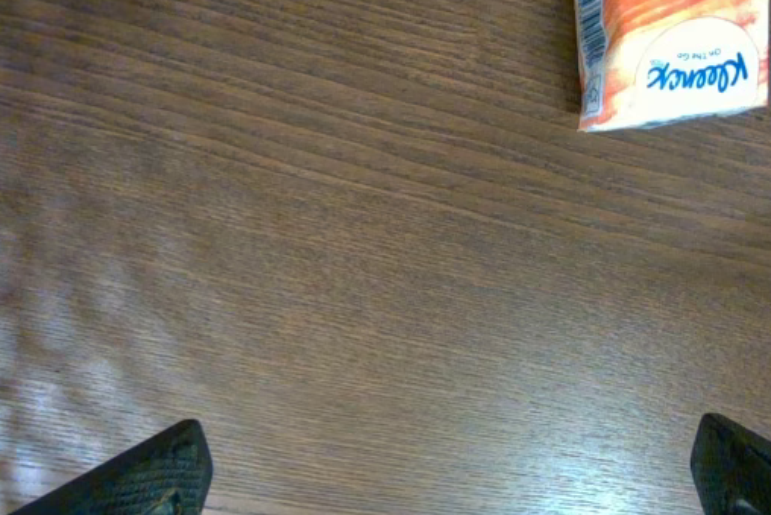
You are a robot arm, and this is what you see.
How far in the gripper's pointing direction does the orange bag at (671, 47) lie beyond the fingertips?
approximately 8.3cm
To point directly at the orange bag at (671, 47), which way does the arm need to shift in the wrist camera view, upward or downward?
up
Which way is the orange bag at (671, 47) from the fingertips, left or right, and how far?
6.3cm right
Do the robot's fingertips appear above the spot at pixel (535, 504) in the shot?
yes
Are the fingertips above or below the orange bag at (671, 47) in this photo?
below
